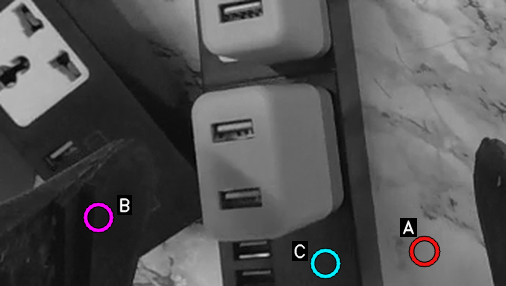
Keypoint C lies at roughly 21 cm from the camera.
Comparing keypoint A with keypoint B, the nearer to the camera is keypoint B.
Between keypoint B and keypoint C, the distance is 11 cm.
